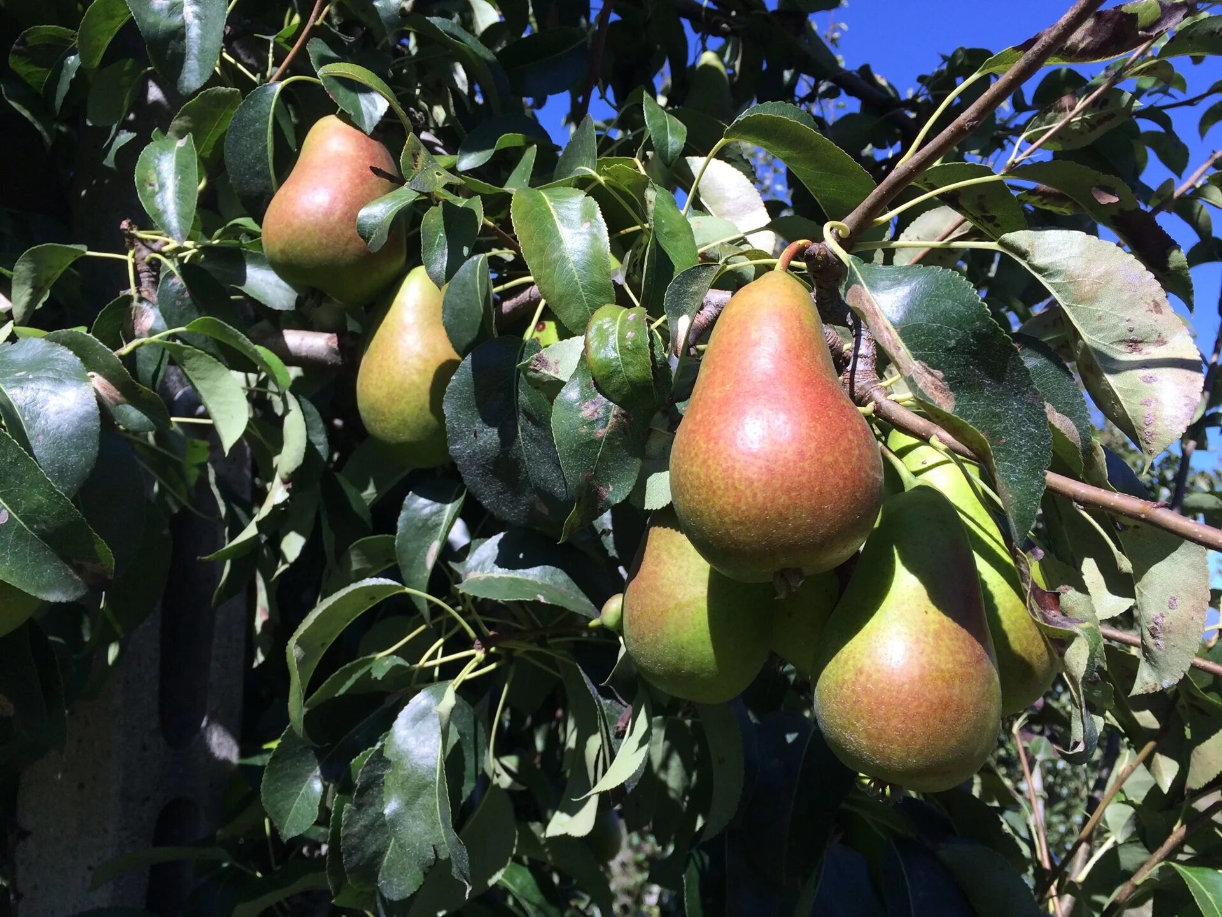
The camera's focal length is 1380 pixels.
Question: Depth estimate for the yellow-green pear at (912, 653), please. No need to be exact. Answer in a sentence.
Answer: I'd say 0.45 m.

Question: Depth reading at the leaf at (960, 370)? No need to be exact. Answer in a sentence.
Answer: I'd estimate 0.44 m.

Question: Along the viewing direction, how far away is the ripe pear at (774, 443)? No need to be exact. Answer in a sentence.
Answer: It's about 0.43 m away.

